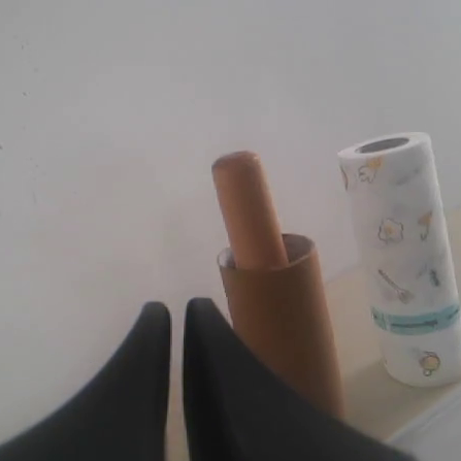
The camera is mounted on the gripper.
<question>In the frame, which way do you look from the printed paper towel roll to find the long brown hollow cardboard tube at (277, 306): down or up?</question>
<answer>down</answer>
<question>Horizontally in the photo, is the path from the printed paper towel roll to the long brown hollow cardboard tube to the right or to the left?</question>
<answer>left</answer>
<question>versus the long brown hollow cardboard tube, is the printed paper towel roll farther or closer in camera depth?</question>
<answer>farther</answer>
